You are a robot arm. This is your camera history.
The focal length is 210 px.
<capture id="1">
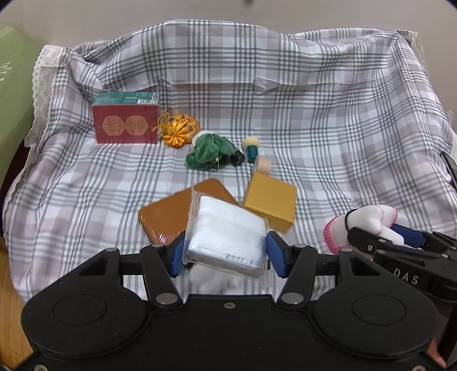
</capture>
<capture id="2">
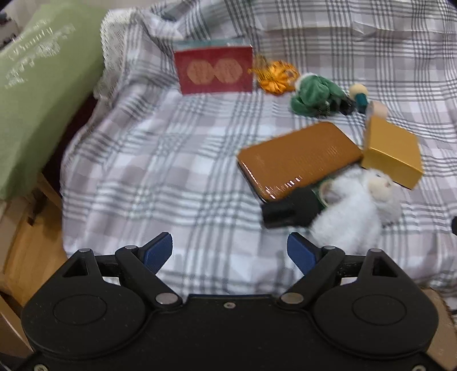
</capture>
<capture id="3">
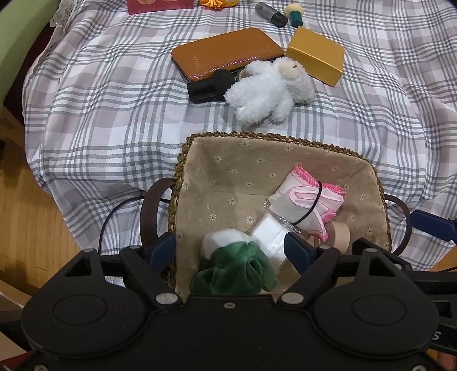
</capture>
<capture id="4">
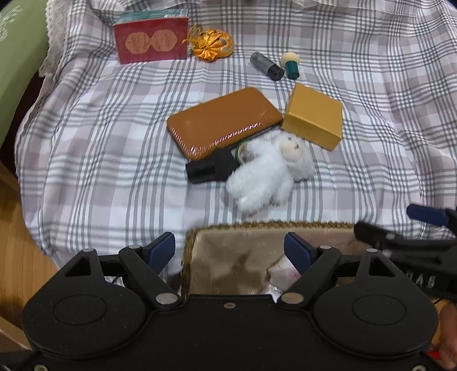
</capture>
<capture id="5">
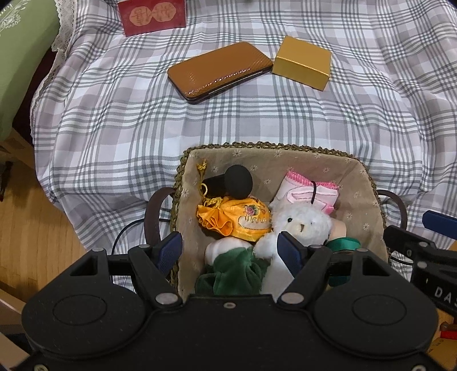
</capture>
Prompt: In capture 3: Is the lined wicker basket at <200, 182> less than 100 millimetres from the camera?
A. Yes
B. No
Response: B.

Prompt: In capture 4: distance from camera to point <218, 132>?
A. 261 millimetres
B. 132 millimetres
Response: A.

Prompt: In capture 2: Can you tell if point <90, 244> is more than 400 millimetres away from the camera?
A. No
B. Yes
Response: A.

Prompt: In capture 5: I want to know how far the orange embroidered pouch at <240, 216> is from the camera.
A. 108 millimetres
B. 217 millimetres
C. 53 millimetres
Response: B.

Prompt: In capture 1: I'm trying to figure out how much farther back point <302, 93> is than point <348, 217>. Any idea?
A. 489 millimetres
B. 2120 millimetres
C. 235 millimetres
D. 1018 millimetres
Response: C.

